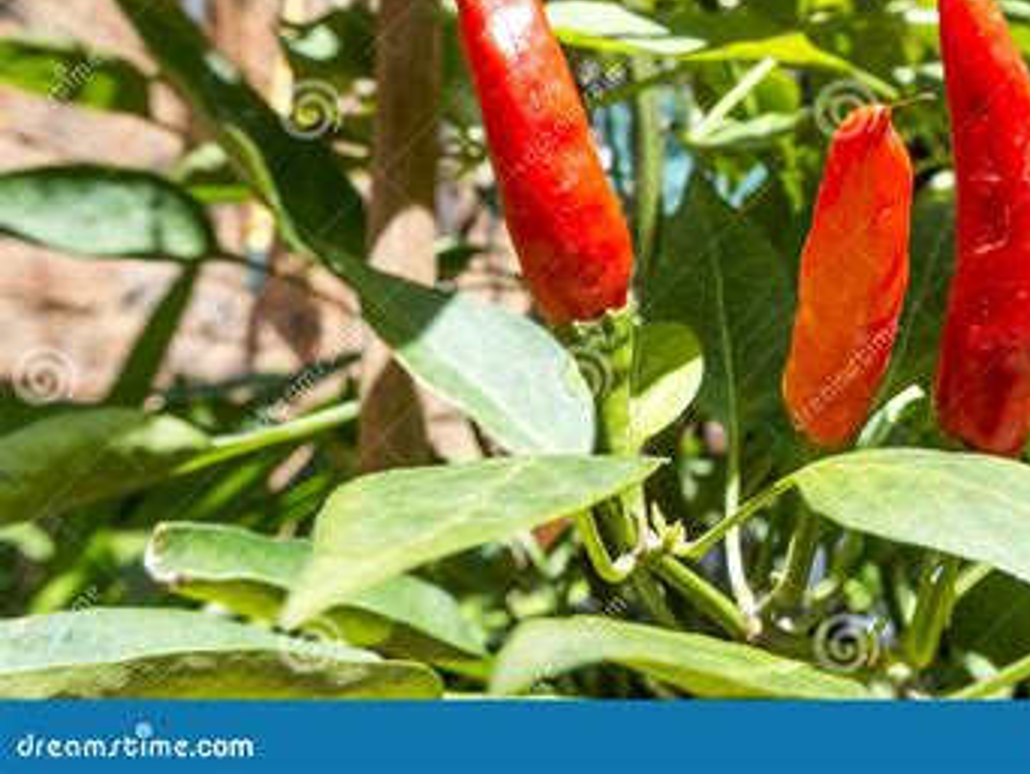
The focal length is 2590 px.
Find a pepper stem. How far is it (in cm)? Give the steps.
Location: (932, 609)
Edges: (917, 670), (947, 555)
Apparent size = √((947 - 917)² + (670 - 555)²) = 119 px
Real size ≈ 1.5 cm
Distance = focal length · real size / apparent size = 2590 · 1.5 / 119 = 32.6 cm
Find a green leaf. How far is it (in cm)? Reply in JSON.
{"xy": [1013, 534], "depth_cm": 26.5}
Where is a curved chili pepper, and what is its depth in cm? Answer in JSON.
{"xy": [998, 230], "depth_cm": 30.7}
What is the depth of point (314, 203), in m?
0.411
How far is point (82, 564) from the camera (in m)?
0.477
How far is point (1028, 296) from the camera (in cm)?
30.9
